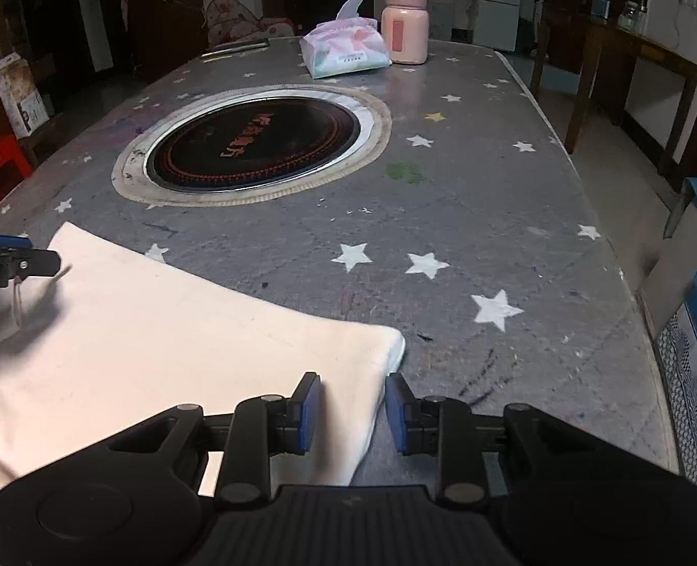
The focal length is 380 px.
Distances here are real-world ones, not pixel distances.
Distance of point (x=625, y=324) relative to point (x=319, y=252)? 8.1 inches.
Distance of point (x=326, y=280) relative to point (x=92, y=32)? 203.4 inches.
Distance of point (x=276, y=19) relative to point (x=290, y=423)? 157.9 inches.
